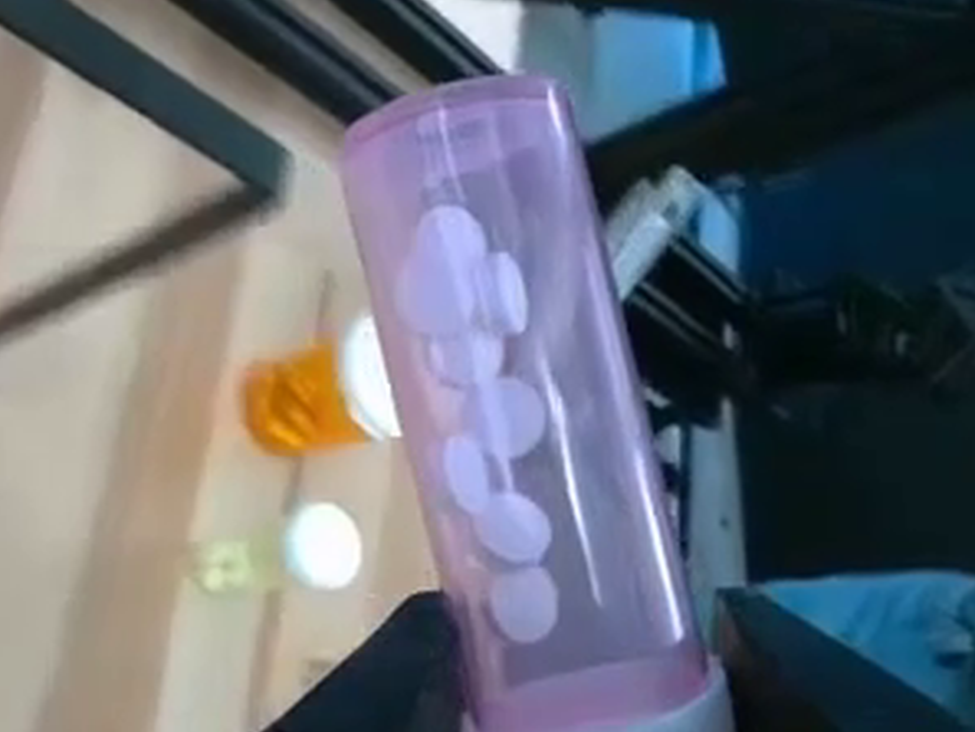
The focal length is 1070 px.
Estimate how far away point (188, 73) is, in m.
0.408
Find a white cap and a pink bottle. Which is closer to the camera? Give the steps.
White cap: at (320, 543), depth ≈ 33.8 cm
Pink bottle: at (595, 730), depth ≈ 8.9 cm
Comparison: 8.9 < 33.8
Closer to the camera: pink bottle
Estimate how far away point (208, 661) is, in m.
0.371
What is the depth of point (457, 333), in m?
0.091
